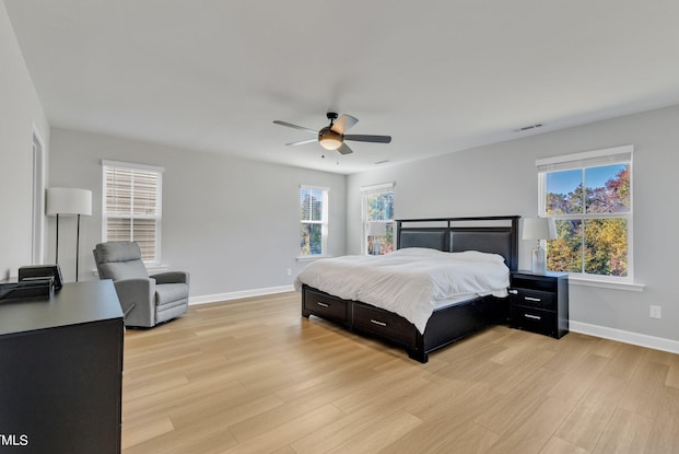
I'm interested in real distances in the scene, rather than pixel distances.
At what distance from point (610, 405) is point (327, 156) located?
14.9 feet

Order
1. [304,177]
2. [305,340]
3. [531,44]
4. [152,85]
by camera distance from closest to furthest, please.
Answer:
[531,44] → [152,85] → [305,340] → [304,177]

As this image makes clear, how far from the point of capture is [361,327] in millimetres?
3490

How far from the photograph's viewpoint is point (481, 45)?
2.17 meters

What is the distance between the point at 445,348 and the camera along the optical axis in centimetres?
321

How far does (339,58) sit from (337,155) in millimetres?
2960

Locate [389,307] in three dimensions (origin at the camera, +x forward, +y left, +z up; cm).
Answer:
(308, -50, -80)

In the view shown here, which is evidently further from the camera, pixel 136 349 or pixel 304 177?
pixel 304 177

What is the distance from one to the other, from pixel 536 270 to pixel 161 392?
13.8 ft

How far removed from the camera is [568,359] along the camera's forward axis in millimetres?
2933

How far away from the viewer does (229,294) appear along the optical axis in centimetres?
536

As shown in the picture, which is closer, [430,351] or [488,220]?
[430,351]

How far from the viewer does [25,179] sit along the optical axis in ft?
8.58

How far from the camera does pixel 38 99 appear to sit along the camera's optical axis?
312 centimetres

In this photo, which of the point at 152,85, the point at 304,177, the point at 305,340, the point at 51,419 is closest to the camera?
the point at 51,419

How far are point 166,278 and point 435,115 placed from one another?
13.4ft

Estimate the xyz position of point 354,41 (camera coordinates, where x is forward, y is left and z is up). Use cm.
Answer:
(214, -10, 127)

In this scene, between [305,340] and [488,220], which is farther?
[488,220]

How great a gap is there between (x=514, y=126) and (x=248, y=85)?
3.14m

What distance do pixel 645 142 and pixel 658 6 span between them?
7.11 ft

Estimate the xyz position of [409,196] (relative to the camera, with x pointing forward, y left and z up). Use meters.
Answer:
(5.81, -1.30, 0.57)

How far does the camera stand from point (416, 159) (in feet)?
18.4

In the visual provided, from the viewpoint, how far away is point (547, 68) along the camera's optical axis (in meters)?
2.48
